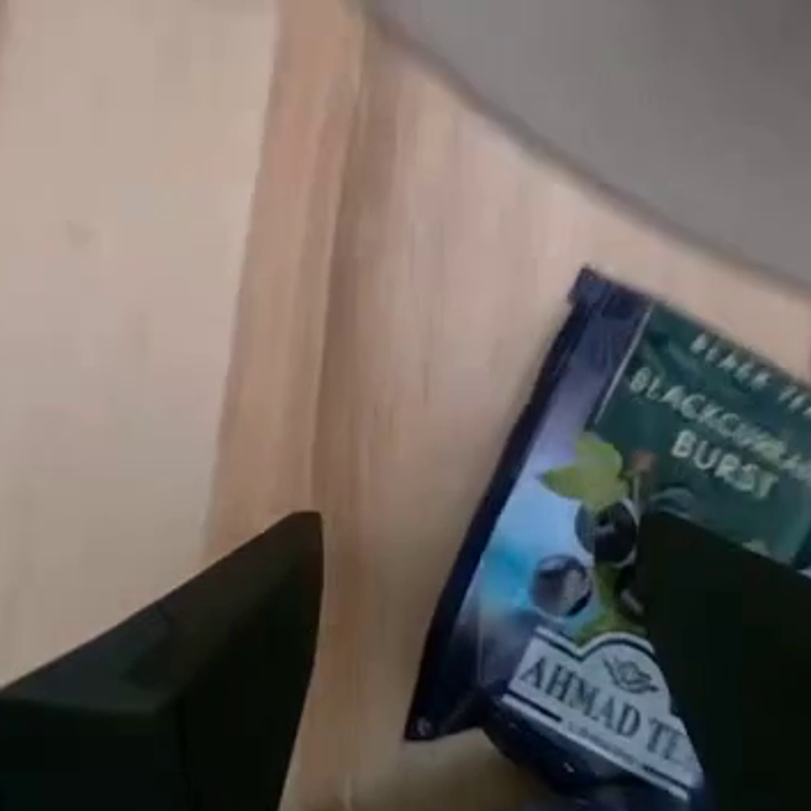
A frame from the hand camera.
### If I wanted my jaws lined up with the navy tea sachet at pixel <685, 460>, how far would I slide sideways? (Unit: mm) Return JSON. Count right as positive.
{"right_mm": 30}

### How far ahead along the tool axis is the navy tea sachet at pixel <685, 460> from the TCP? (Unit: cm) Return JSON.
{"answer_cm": 0.7}

